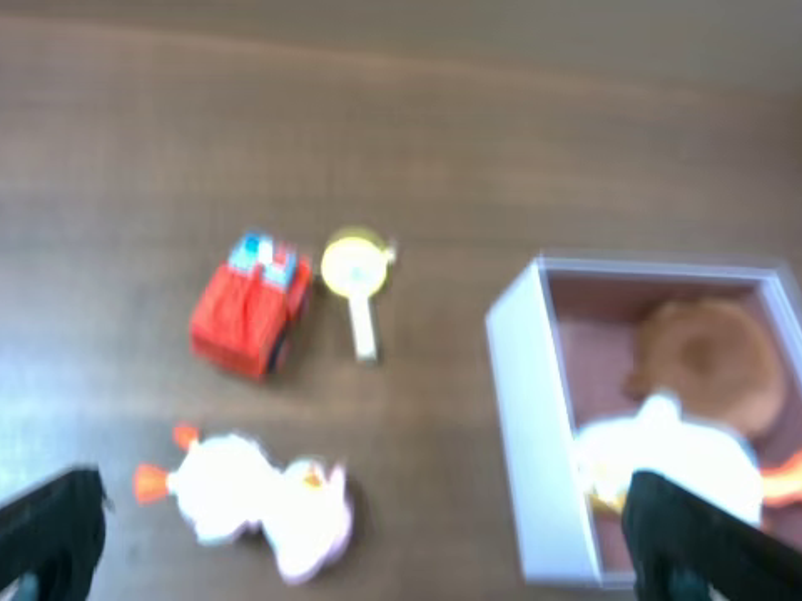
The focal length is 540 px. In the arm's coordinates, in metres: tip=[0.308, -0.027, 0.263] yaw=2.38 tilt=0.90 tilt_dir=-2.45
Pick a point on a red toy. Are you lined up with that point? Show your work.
Red toy: pixel (253, 303)
Spot straight below the gripper: (304, 535)
Error right in the image ≈ -0.040 m
Error up in the image ≈ 0.132 m
Image right, in the arm's axes = (cos(yaw), sin(yaw)) = (cos(2.38), sin(2.38)) = (-0.724, 0.690)
Image up, in the arm's axes = (-sin(yaw), cos(yaw)) = (-0.690, -0.724)
Move = error right · image right + error up · image up = -0.040 · (-0.724, 0.690) + 0.132 · (-0.690, -0.724) = (-0.062, -0.123) m
New position = tip + move = (0.308, -0.027) + (-0.062, -0.123) = (0.246, -0.150) m
Length of the move = √((-0.062)² + (-0.123)²) = 0.138 m
Lined up (within 0.02 m)? 0.138 ≥ 0.02, so no
